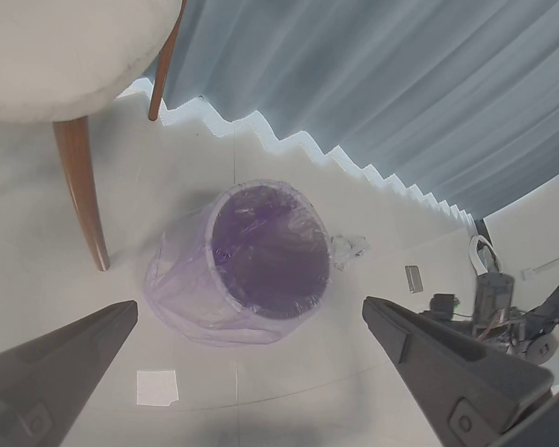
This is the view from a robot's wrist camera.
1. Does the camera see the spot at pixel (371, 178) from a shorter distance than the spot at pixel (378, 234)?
No.
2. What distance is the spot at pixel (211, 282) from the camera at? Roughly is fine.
Looks like 32 centimeters.
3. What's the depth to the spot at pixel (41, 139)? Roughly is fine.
About 42 centimeters from the camera.
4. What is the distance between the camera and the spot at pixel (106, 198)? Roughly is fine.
49 centimeters, roughly.
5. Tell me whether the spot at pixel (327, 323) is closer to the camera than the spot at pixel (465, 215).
Yes.
